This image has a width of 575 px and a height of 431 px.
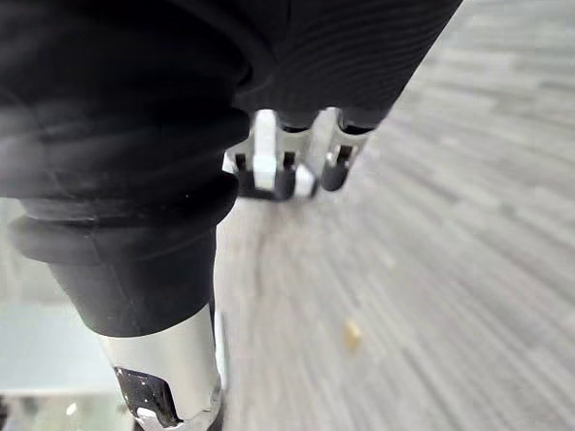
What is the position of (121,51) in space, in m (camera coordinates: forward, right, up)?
(0.042, -0.023, 0.023)

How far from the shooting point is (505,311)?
69.3 cm

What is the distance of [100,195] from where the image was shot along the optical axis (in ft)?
0.16

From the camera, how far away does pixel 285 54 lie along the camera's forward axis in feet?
0.23

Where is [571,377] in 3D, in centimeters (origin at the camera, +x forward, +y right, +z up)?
(55.1, 54.0, -30.8)

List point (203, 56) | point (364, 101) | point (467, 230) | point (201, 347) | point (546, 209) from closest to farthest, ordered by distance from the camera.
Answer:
point (203, 56) → point (201, 347) → point (364, 101) → point (546, 209) → point (467, 230)

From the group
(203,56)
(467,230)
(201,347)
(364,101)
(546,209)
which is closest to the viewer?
(203,56)

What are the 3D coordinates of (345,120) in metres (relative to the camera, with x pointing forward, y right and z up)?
(0.121, 0.023, 0.038)

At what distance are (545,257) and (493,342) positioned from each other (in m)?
0.23

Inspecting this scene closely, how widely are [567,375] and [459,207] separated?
443mm

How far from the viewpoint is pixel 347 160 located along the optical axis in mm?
170

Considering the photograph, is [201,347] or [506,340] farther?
[506,340]

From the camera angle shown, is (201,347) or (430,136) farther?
(430,136)

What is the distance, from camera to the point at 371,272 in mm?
1223

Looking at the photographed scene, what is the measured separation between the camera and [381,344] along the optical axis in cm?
112.0

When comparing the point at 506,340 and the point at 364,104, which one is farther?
the point at 506,340

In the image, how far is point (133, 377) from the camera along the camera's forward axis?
2.55 inches

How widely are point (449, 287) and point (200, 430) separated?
0.92 metres

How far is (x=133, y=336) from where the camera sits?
60 millimetres

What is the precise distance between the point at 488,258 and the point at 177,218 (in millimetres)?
879

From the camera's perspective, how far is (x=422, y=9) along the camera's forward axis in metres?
0.07

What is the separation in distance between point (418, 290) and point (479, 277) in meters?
0.22

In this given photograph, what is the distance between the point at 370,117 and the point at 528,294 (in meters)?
0.76
